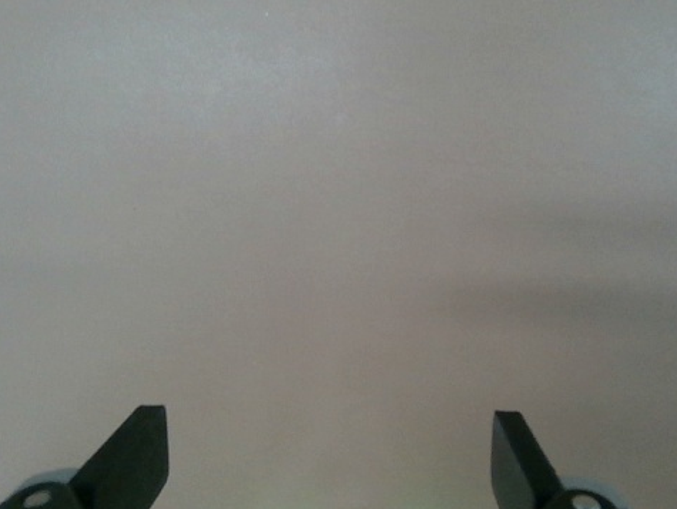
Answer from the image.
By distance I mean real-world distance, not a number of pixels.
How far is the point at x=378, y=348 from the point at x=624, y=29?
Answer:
44.9 cm.
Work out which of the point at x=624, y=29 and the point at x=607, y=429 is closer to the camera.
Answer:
The point at x=624, y=29.
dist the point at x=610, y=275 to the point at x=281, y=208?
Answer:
38.7 cm.
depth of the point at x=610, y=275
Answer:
62.0 cm.
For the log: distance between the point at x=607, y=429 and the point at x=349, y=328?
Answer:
33.7 cm.
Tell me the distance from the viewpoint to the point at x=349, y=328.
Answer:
66.9 cm.
